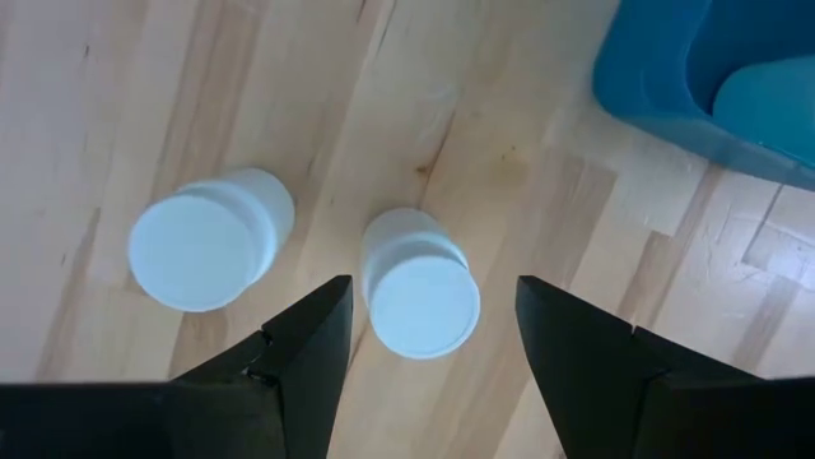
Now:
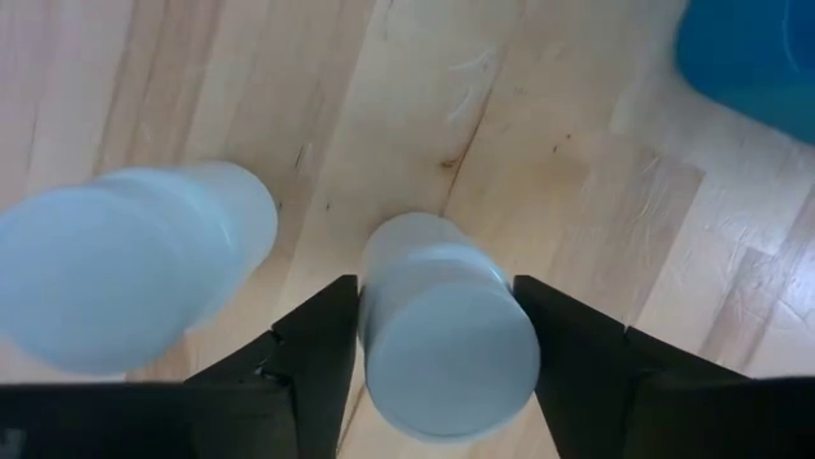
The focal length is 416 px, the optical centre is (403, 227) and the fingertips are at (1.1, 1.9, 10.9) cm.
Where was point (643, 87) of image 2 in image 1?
[568, 111]
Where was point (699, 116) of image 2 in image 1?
[612, 133]
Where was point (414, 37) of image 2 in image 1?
[398, 72]
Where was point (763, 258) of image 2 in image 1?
[664, 238]
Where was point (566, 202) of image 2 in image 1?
[512, 198]
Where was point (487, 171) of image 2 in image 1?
[452, 174]
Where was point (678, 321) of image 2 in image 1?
[601, 286]
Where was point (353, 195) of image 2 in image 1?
[352, 193]
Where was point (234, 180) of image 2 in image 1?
[262, 183]
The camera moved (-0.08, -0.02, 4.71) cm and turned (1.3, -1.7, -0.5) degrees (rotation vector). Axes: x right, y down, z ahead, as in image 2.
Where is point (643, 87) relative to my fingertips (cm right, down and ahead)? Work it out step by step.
In image 1: (568, 111)
Lens distortion: small
With the camera's turn undone = (568, 111) rotated by (-1.3, 1.7, 0.5) degrees = (582, 121)
Disparity in x = 582 - 643 = -61 px
Pixels from centre = 582 - 403 = 179 px
Depth = (focal length * move right - pixels from centre * move ahead) / disparity = (416 * (-0.08) - 179 * 4.71) / (-61) = (-33.28 - 843.09) / (-61) = -876.37 / (-61) = 14.4 cm
Right of the camera = (x - centre x) * depth / focal length = (643 - 403) * 14.4 / 416 = 8.3 cm
Down from the camera = (y - centre y) * depth / focal length = (87 - 227) * 14.4 / 416 = -4.8 cm
Offset = (right, down, depth) - fingertips = (8.3, -4.8, 14.4) - (1.1, 1.9, 10.9) = (7.2, -6.7, 3.5) cm
Between the fingers? no
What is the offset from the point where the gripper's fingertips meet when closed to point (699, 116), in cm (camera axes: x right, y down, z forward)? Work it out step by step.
In image 1: (612, 133)
Lens distortion: small
With the camera's turn undone = (612, 133) rotated by (-1.3, 1.7, 0.5) degrees = (627, 143)
Disparity in x = 627 - 699 = -72 px
Pixels from centre = 627 - 403 = 224 px
Depth = (focal length * move right - pixels from centre * move ahead) / disparity = (416 * (-0.08) - 224 * 4.71) / (-72) = (-33.28 - 1055.04) / (-72) = -1088.32 / (-72) = 15.1 cm
Right of the camera ~ 10.9 cm
Down from the camera ~ -4.1 cm
Offset = (right, down, depth) - fingertips = (10.9, -4.1, 15.1) - (1.1, 1.9, 10.9) = (9.8, -6.0, 4.2) cm
Between the fingers? no
